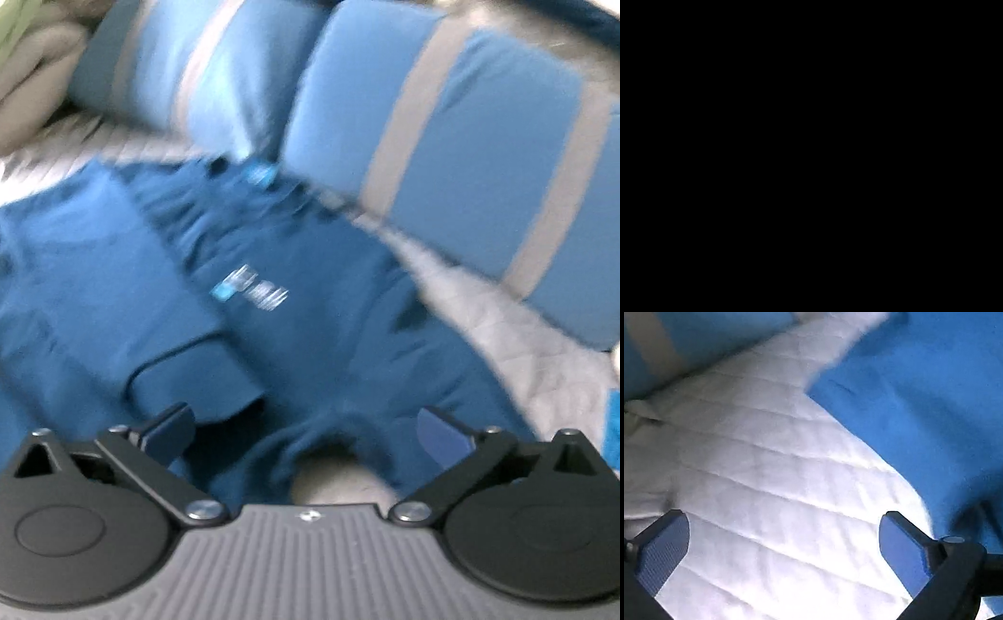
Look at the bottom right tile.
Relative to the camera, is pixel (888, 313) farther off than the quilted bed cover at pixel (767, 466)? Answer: yes
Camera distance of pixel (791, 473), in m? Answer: roughly 0.346 meters
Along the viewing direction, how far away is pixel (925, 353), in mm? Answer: roughly 358 millimeters
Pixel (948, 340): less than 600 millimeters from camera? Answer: yes
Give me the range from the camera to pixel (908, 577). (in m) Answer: roughly 0.112 meters
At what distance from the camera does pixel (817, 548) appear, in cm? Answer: roughly 28.4 centimeters
